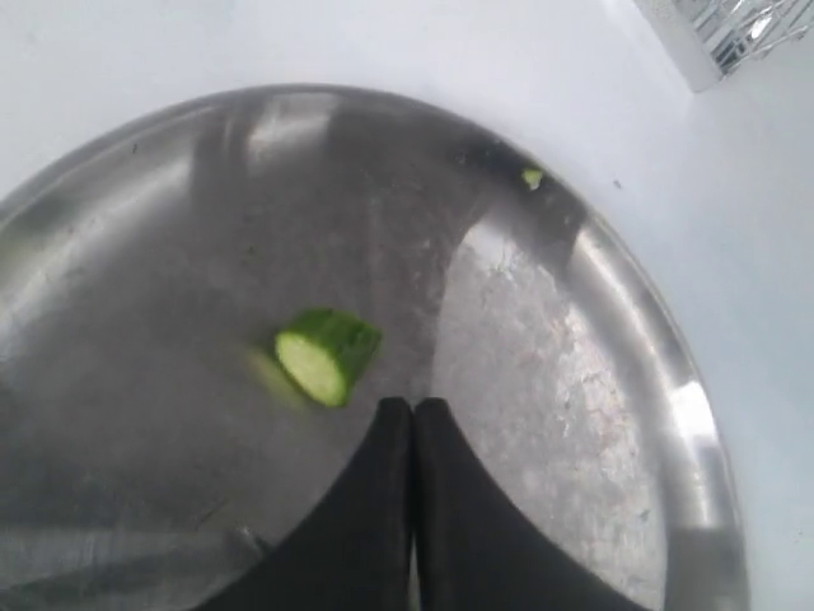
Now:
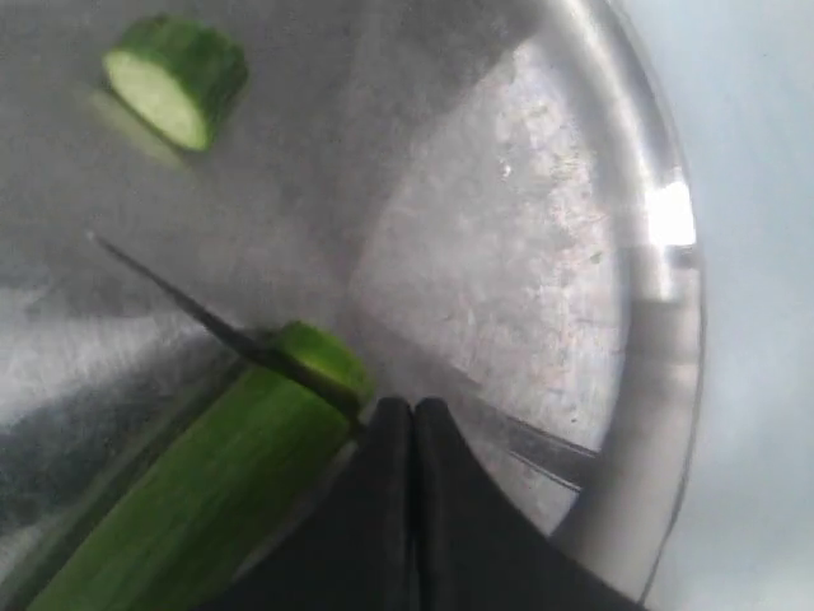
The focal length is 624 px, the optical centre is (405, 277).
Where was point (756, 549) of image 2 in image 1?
out of view
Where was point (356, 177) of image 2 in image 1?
hidden
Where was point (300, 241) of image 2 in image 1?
hidden
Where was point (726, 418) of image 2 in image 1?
out of view
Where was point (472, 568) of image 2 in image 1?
on the gripper
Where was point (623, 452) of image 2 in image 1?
out of view
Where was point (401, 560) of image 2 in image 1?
on the gripper
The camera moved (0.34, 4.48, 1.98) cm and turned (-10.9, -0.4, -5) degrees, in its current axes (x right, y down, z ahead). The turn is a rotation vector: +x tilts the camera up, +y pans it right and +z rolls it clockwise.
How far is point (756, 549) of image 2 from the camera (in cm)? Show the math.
Same point in image 1: out of view, so can't triangulate
Depth: about 24.9 cm
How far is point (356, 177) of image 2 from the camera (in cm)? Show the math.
Same point in image 1: hidden, so can't triangulate
Depth: about 16.1 cm
